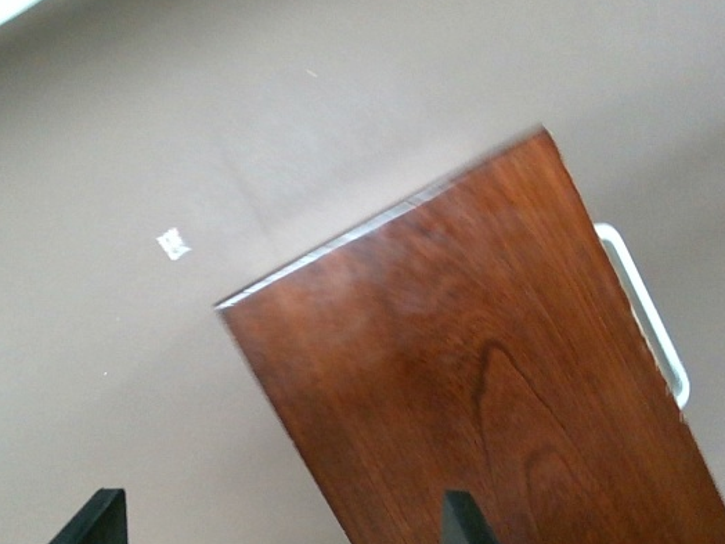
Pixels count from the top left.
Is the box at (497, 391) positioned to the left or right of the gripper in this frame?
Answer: Right.
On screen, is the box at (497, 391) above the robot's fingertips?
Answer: Yes.
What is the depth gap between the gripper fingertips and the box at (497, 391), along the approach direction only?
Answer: Approx. 211 millimeters.
